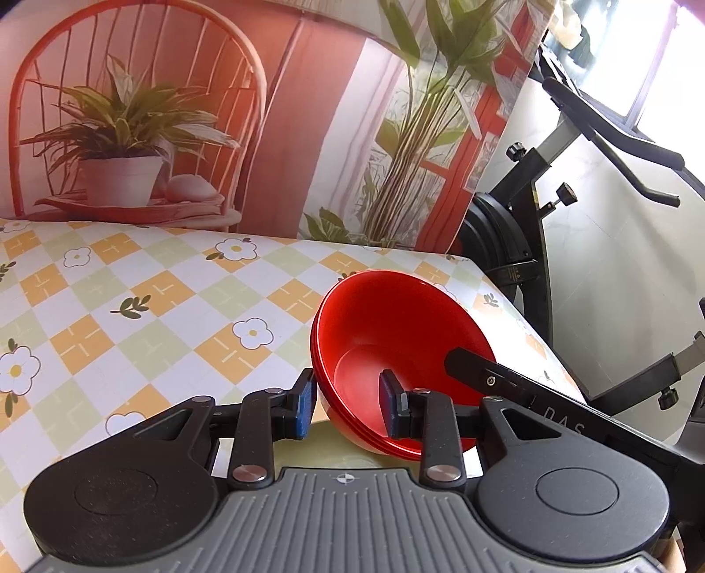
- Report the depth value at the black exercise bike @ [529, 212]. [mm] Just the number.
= 700
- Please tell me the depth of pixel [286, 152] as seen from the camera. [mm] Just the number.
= 499
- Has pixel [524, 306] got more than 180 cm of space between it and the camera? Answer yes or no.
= No.
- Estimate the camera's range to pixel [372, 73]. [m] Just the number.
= 0.437
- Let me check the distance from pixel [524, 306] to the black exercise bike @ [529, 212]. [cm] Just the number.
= 23.7
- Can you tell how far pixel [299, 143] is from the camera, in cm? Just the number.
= 49.6
